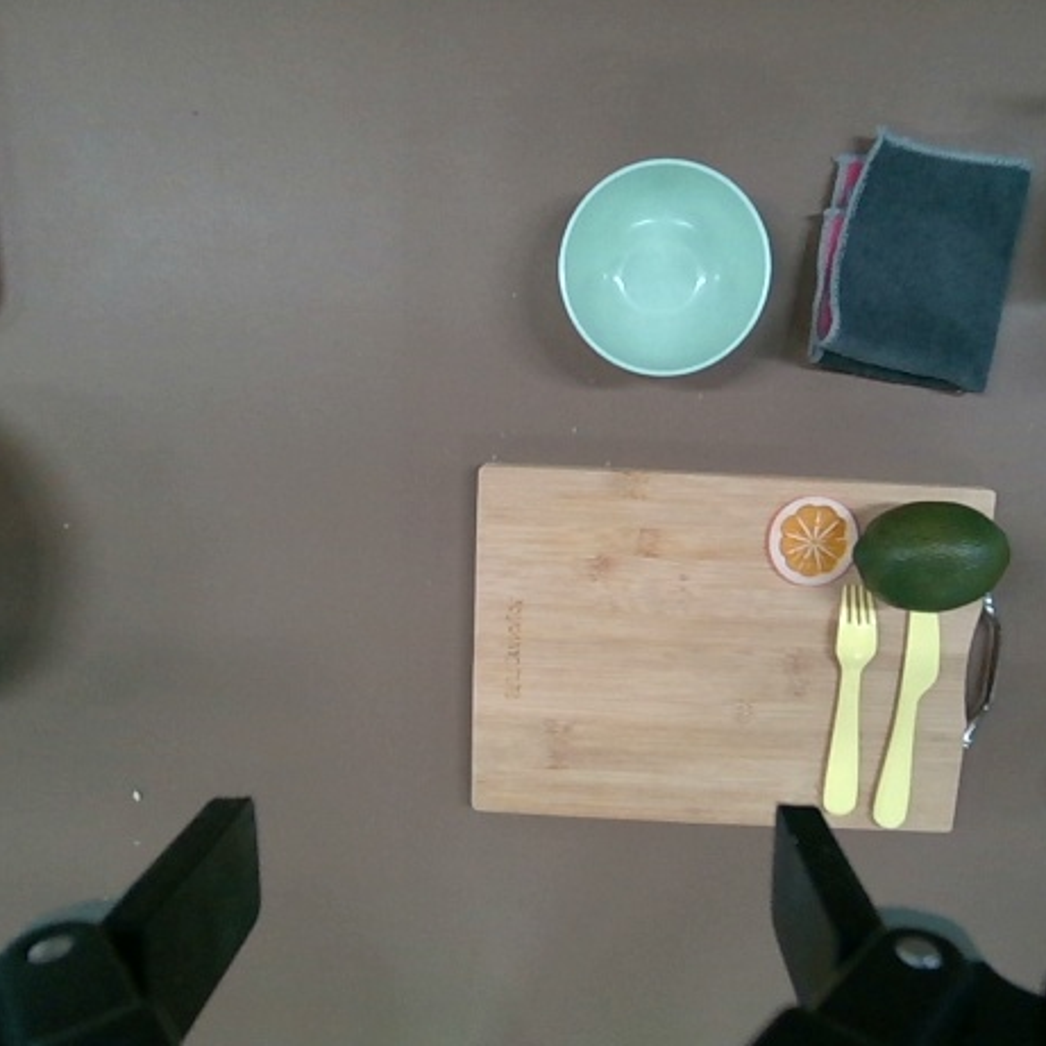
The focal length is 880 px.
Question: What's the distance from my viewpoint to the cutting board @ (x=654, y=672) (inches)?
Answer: About 22.8 inches.

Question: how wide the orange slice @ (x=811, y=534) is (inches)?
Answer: It measures about 2.1 inches.

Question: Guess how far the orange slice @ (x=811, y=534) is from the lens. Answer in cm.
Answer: Roughly 55.6 centimetres from the viewpoint.

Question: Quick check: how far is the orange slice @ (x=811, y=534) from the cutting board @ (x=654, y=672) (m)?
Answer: 0.136 metres or so.

